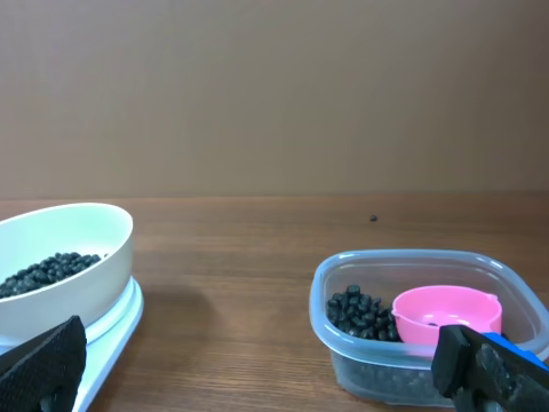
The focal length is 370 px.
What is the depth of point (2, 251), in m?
0.372
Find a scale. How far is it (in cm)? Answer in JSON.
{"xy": [108, 332], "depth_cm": 33.1}
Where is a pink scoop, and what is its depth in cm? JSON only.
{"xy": [431, 307], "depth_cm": 30.4}
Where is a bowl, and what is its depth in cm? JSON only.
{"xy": [82, 228], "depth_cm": 40.4}
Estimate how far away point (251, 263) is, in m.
0.460
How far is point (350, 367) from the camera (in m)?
0.261
